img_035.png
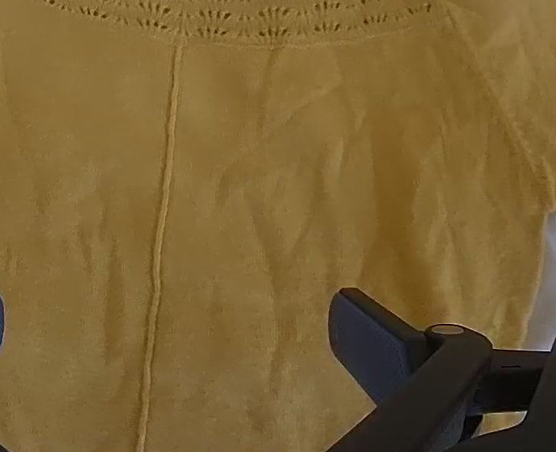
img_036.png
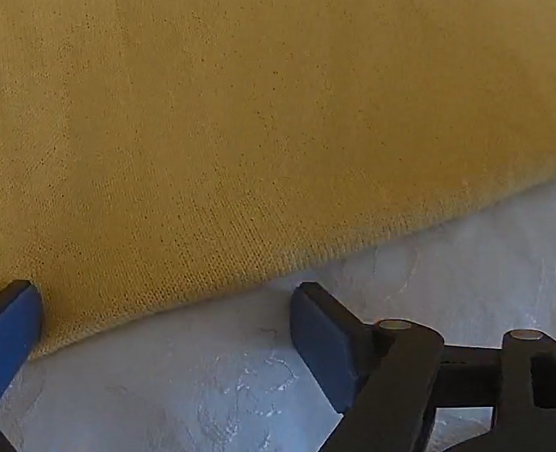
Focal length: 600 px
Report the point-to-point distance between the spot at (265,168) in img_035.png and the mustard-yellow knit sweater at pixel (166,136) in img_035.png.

Best guess: 49 millimeters.

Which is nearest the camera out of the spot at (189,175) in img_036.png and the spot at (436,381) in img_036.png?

The spot at (436,381) in img_036.png, I think.

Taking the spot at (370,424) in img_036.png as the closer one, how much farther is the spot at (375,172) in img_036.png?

Just about 78 millimeters.

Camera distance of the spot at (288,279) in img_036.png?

The camera is 147 millimeters from the spot at (288,279) in img_036.png.

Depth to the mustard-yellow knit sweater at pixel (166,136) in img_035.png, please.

I'd say 274 millimeters.

